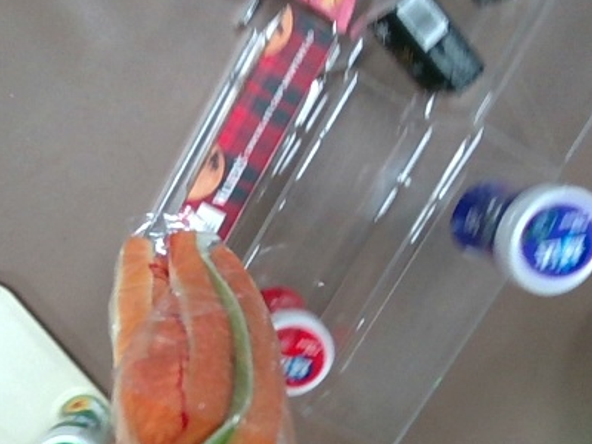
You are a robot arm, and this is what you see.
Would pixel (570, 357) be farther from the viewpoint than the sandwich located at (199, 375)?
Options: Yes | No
Yes
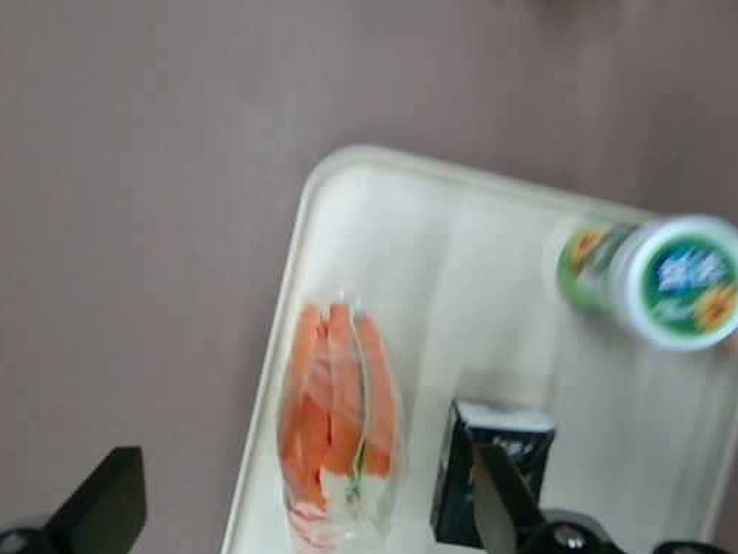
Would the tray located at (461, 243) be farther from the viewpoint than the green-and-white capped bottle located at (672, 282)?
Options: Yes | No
Yes
